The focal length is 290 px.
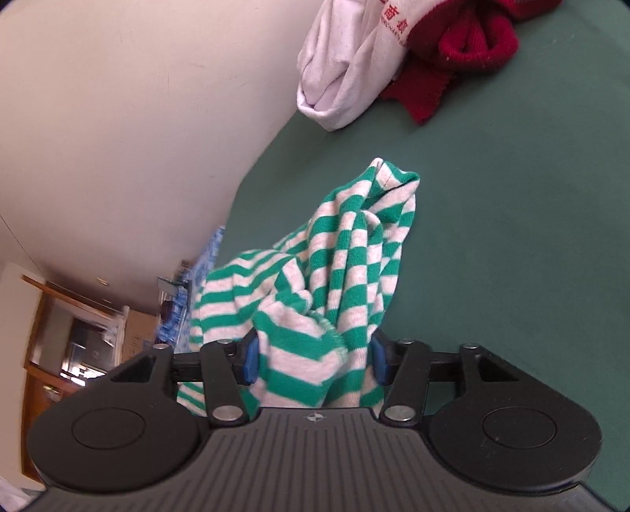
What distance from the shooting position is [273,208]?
0.402 metres

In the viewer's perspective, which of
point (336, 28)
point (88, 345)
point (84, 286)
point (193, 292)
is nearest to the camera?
point (336, 28)

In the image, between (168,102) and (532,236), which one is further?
(168,102)

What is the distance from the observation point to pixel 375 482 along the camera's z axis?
0.036m

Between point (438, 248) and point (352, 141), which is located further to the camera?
point (352, 141)

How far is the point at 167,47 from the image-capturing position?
1.288 feet

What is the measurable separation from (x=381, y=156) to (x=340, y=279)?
0.129 meters

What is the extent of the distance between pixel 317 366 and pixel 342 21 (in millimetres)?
286

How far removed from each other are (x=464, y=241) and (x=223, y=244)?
0.548 metres

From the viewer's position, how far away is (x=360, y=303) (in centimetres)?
12.1

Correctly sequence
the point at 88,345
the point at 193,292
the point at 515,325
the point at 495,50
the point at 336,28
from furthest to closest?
1. the point at 88,345
2. the point at 193,292
3. the point at 336,28
4. the point at 495,50
5. the point at 515,325

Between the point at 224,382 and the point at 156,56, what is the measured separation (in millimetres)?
622

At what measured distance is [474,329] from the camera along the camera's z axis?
110 mm

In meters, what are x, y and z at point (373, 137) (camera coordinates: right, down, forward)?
(0.049, -0.107, 0.238)

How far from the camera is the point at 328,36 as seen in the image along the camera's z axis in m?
0.231

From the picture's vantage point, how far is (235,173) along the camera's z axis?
0.700 meters

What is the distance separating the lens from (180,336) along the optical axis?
2.440 ft

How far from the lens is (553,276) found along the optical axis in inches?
3.39

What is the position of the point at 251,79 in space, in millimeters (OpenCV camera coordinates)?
(-125, -342, 471)

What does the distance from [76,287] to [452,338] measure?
8.296 feet

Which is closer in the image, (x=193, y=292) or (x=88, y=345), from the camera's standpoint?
(x=193, y=292)

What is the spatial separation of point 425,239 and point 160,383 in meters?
0.141

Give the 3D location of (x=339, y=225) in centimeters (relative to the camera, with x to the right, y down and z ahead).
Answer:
(1.1, -1.7, 14.3)
